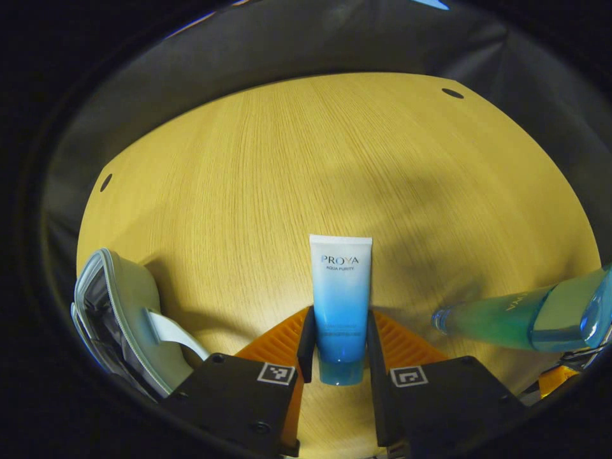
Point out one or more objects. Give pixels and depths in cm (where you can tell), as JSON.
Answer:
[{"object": "translucent blue-green bottle", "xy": [510, 317]}, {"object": "white-to-blue tube", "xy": [341, 306], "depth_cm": 11.5}, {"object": "suitcase", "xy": [122, 319]}]

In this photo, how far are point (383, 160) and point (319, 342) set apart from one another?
0.658 ft

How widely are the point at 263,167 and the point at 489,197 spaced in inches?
10.31

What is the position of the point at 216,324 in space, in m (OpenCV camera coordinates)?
(-0.086, 0.095, 0.155)

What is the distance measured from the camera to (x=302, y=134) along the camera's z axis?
22.5cm

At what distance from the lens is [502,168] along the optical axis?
174 millimetres

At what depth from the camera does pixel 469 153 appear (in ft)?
0.620

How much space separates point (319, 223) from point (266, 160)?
106 mm

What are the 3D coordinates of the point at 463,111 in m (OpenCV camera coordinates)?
(0.278, -0.262, 0.233)

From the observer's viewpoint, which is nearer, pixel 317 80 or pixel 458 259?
pixel 458 259

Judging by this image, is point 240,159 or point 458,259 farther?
point 240,159

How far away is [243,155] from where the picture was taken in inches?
8.79

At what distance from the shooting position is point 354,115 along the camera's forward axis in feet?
0.768

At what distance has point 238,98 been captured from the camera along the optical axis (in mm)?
303

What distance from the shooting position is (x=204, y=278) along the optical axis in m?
0.170

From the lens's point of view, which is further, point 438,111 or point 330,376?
point 438,111

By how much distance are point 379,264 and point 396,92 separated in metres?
0.346

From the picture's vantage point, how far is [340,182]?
0.189m
